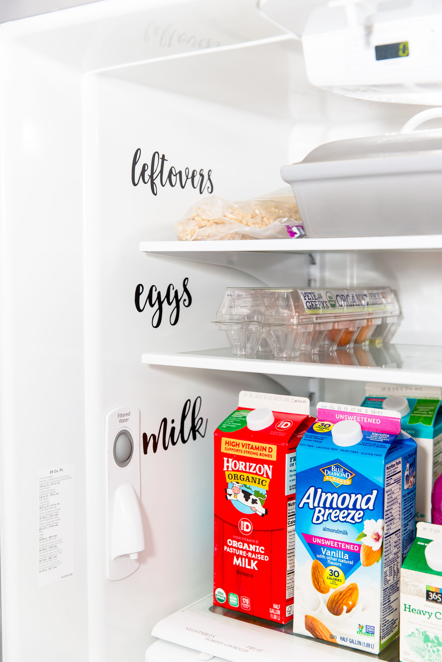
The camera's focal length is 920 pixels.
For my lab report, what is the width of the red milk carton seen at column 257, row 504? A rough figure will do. 9cm
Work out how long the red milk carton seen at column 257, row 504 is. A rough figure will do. 25cm
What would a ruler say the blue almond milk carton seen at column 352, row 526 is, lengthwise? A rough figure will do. 25cm
